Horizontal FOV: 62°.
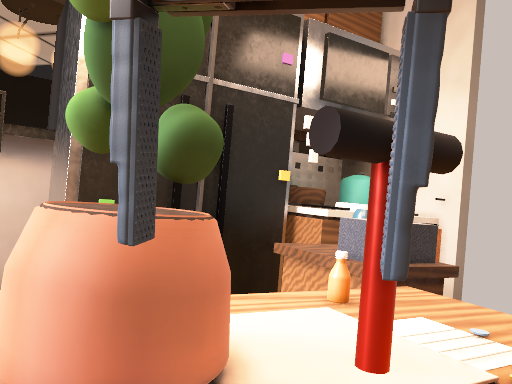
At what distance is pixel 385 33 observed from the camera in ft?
11.509

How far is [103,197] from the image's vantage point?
2046 mm

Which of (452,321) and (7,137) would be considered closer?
(452,321)

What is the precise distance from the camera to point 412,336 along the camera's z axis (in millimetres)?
713

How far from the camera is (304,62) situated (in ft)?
8.834

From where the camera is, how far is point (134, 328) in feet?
1.251

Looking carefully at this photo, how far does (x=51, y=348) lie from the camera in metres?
0.373

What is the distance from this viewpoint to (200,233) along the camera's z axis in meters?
0.445

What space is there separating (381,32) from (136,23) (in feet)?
12.228

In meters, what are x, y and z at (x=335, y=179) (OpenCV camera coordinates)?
(0.692, -0.109, 3.690)

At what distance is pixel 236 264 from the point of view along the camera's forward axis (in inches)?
95.70

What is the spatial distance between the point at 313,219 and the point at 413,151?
7.724 feet

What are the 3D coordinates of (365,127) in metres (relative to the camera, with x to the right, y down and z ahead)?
(0.057, -0.033, 0.220)

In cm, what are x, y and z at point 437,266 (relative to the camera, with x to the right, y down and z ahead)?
(76.5, 31.4, 178.5)

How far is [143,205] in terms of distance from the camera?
23.6cm

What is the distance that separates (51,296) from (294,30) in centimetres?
248.9

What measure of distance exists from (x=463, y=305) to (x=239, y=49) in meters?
1.852

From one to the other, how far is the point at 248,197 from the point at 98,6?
204.8 centimetres

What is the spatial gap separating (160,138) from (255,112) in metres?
2.062

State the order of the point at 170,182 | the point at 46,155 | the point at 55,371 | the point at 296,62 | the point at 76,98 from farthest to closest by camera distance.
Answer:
the point at 46,155 > the point at 296,62 > the point at 170,182 > the point at 76,98 > the point at 55,371

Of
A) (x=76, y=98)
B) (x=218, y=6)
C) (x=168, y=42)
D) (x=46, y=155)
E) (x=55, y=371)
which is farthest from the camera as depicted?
(x=46, y=155)

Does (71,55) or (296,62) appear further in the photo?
(296,62)

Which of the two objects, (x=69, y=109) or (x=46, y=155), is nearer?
(x=69, y=109)
